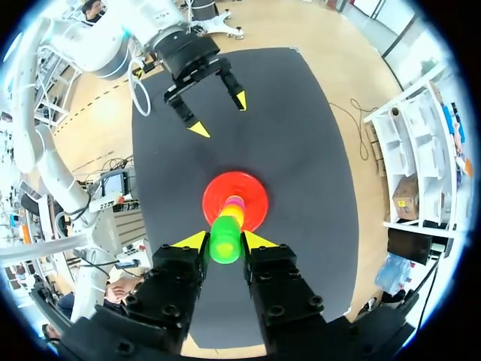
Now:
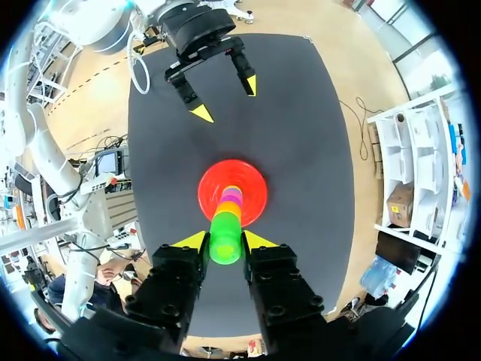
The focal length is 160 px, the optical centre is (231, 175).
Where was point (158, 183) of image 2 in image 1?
[164, 198]
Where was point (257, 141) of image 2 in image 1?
[254, 153]
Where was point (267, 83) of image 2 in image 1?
[259, 97]
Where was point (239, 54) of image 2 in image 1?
[227, 73]
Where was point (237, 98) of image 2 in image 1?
[231, 114]
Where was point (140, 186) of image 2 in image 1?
[148, 203]
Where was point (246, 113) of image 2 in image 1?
[242, 127]
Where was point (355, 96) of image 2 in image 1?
[349, 98]
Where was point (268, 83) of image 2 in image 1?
[260, 96]
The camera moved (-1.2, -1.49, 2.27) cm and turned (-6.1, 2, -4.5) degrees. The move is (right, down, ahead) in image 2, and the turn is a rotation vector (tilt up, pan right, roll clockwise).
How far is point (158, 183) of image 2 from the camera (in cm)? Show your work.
In image 1: (164, 198)
Lens distortion: too large to triangulate
Depth by eye ≈ 40.1 cm
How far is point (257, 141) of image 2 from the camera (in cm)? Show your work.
In image 1: (254, 153)
Lens distortion: small
Without the rotation = (254, 153) rotated by (6.1, -2, 4.5) degrees = (251, 137)
Shift in x = 251 - 257 = -6 px, too small to triangulate
Depth by eye ≈ 39.5 cm
